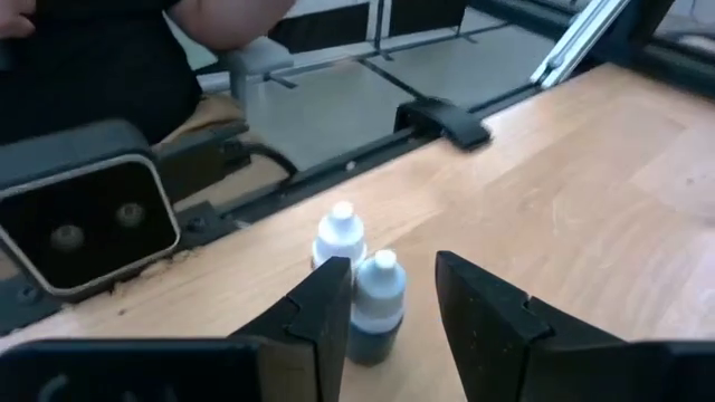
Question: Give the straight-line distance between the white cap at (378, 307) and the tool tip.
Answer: 1.5 centimetres

